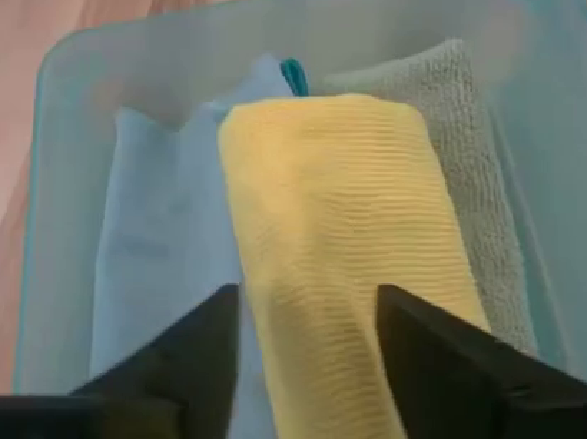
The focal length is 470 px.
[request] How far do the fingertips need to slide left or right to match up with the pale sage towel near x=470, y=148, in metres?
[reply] From here, 0.061 metres to the right.
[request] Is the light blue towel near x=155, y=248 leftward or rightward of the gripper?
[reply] I'd say left.
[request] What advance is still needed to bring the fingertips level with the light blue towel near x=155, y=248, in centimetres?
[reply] 6.0 centimetres forward.
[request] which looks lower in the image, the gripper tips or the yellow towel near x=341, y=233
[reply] In the image, the gripper tips appear lower than the yellow towel near x=341, y=233.
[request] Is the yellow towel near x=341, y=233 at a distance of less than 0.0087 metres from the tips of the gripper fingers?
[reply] nope
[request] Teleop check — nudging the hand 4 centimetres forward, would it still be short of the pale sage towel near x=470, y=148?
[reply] yep
